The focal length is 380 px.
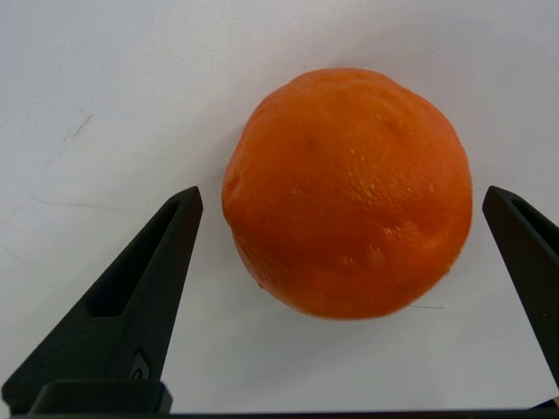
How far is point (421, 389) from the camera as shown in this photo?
203 mm

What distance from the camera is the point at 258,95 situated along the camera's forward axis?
14.5 cm

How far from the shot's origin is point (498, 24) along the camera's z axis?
13.0 centimetres

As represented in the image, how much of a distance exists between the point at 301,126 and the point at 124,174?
0.329 feet

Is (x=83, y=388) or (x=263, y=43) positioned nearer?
(x=83, y=388)

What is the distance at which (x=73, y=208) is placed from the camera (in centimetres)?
16.8

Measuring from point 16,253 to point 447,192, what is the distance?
18.3 centimetres

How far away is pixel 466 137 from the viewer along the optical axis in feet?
0.48

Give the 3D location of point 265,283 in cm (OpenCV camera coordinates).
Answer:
(-0.4, 2.0, 10.5)

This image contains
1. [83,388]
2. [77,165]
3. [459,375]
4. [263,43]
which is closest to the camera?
[83,388]

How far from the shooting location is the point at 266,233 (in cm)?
9.3

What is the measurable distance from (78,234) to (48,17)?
0.09 meters

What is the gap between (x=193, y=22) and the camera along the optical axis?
137 mm

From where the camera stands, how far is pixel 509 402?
0.21 metres

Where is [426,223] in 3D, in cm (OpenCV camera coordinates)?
(3.5, 0.3, 8.7)

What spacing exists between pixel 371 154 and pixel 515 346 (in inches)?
6.83

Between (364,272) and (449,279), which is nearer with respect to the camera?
(364,272)

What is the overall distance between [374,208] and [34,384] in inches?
2.77

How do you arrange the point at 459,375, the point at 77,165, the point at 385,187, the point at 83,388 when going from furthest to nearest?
the point at 459,375 → the point at 77,165 → the point at 385,187 → the point at 83,388

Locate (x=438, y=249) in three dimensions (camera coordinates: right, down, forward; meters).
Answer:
(0.040, 0.010, 0.091)

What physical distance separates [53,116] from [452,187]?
0.482 ft

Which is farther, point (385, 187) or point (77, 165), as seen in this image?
point (77, 165)

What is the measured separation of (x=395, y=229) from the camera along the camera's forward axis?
8.6cm
